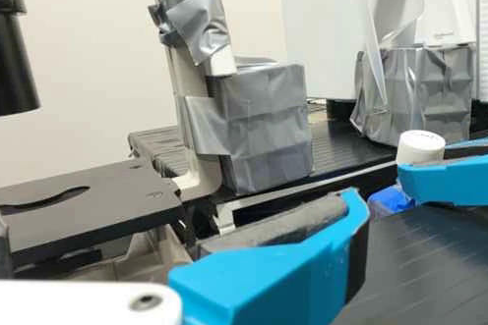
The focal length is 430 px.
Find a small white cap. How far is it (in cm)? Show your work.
Location: (419, 145)
Edges: (398, 146), (445, 146)
Size in the image = 445 - 398 = 47 px
Actual size ~ 3.6 cm
Distance from the camera = focal length * actual size / size in the image = 430 * 3.6 / 47 = 32.9 cm
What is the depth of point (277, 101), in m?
0.396
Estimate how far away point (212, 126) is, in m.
0.373
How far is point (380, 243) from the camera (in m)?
0.276
